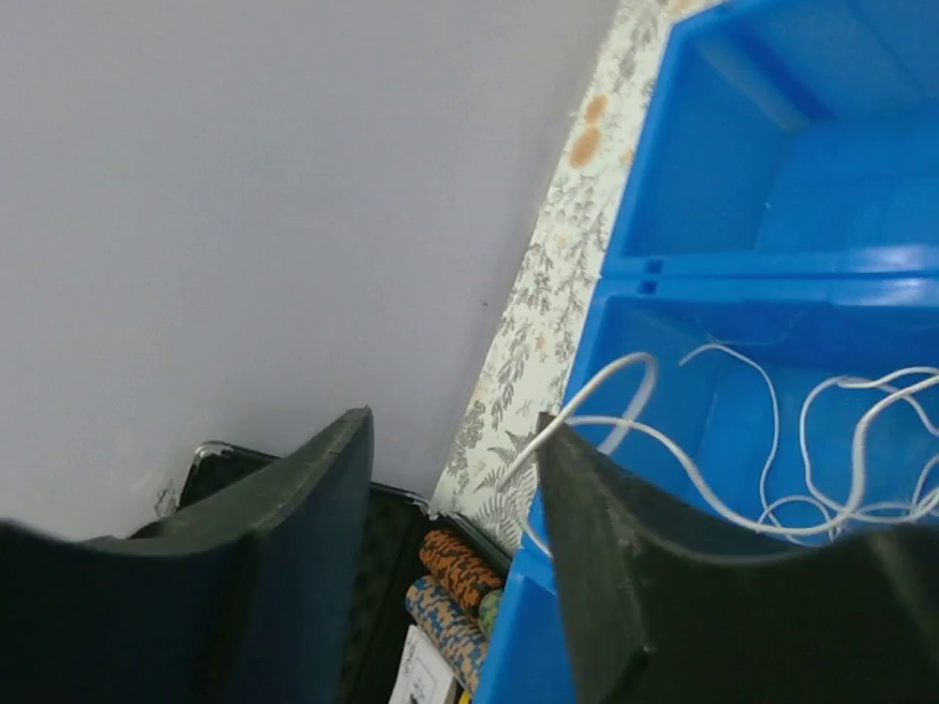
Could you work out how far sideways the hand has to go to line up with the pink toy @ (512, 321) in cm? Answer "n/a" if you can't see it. n/a
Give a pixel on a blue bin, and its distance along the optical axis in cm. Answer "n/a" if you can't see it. (763, 176), 35.6cm
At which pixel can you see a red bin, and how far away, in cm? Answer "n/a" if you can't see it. n/a
